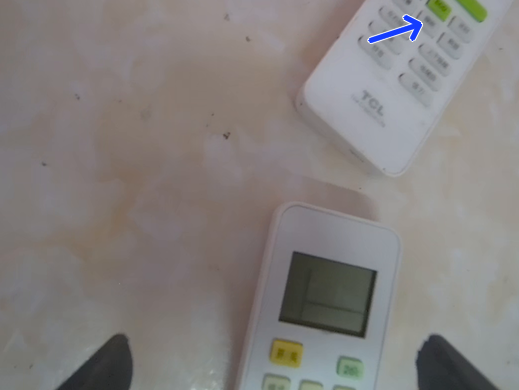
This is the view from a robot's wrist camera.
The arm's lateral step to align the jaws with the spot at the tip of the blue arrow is 7cm right.
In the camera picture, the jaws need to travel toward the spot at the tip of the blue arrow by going up.
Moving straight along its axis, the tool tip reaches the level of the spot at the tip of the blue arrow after 9cm.
